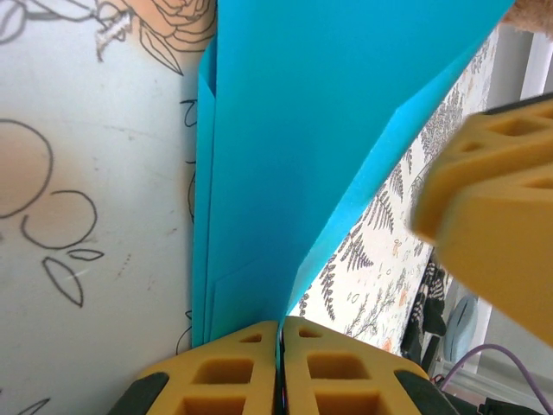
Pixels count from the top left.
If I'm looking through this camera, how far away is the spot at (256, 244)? It's roughly 7.6 cm from the lens.
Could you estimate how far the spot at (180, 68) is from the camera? Roughly 6.0 cm.
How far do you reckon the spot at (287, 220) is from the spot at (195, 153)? roughly 2.4 cm
